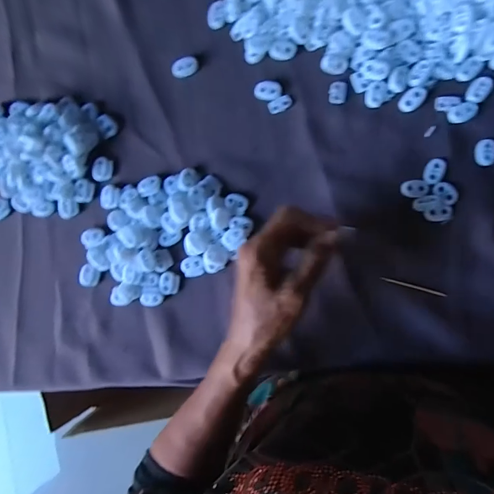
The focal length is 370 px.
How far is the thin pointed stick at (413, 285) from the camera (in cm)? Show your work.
Opposite edges: (379, 277), (447, 296)
True size ≈ 6.4 cm
Apparent size = √((447 - 379)² + (296 - 277)²) = 71 px
Depth = focal length × true size / apparent size = 370 × 6.4 / 71 = 33.4 cm
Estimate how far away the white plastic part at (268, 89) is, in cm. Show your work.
Opposite edges: (253, 91), (283, 91)
True size ≈ 2.7 cm
Apparent size = 283 - 253 = 30 px
Depth = focal length × true size / apparent size = 370 × 2.7 / 30 = 33.3 cm
